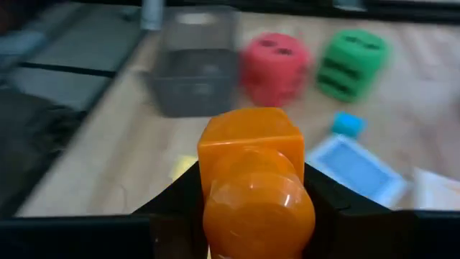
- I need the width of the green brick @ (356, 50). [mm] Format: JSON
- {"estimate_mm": 75}
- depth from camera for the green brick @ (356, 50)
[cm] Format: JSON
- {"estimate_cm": 31.4}
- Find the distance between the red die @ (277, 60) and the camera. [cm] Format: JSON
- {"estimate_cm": 30.5}
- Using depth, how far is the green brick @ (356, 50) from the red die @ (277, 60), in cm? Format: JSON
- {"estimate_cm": 11.1}
